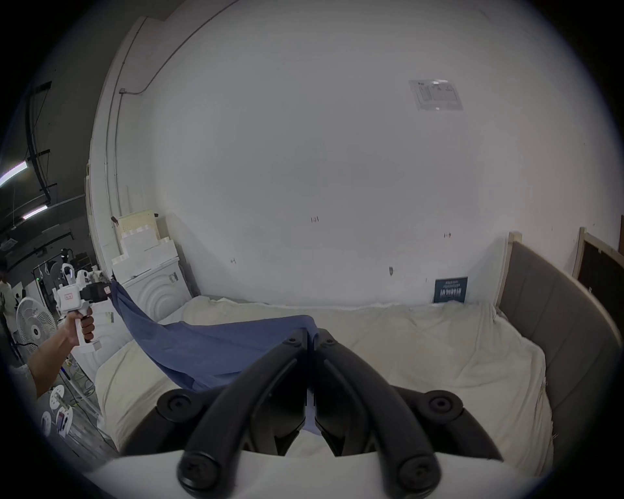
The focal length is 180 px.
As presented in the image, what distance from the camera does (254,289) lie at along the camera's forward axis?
1.184 m

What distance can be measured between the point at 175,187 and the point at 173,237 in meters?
0.500

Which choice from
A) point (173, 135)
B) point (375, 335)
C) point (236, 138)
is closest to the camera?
point (375, 335)

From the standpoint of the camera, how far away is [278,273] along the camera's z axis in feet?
3.477

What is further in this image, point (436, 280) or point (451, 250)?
point (436, 280)

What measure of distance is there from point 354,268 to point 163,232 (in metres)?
1.854

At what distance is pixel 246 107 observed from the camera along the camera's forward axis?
0.801 metres

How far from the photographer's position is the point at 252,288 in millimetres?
1191

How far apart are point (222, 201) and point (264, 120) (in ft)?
1.837

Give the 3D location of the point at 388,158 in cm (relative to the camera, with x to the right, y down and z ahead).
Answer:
(31.7, -37.7, 66.5)

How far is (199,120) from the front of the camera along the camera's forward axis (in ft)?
3.082

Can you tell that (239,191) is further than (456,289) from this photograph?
Yes

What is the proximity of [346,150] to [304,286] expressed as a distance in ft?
2.391

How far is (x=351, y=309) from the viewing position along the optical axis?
0.876 m

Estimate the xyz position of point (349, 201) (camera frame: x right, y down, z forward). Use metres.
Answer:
(0.164, -0.211, 0.788)

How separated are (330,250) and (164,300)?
133.7 centimetres

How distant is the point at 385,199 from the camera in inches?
28.57

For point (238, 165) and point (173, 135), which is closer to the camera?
point (238, 165)

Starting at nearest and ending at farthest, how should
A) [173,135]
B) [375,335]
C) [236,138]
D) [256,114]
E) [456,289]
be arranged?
[375,335]
[456,289]
[256,114]
[236,138]
[173,135]

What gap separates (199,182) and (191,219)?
31.7 cm

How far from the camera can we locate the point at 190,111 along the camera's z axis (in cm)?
94.0

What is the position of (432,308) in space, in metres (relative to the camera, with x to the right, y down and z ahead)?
(0.554, 0.272, 0.707)

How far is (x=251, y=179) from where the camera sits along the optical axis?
93.2 centimetres
